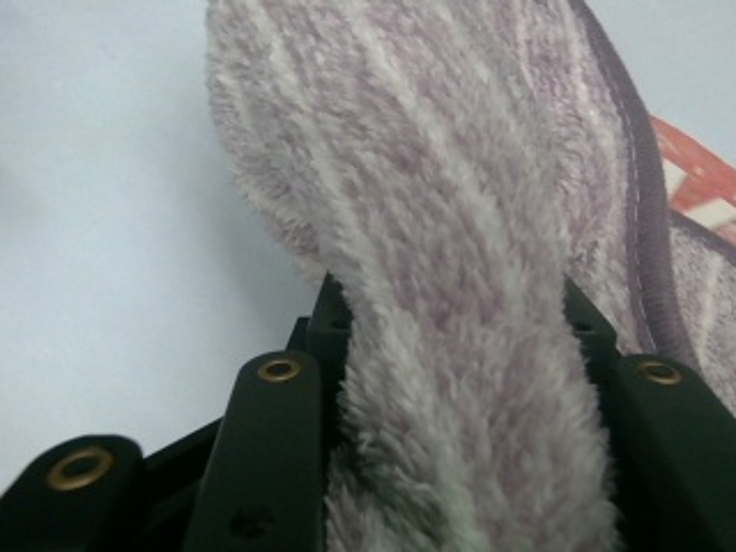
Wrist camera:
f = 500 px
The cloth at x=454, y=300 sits 2.8 inches from the camera.
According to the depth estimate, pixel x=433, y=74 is 3.3 inches from the camera.
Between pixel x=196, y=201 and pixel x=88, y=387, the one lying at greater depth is pixel x=196, y=201.
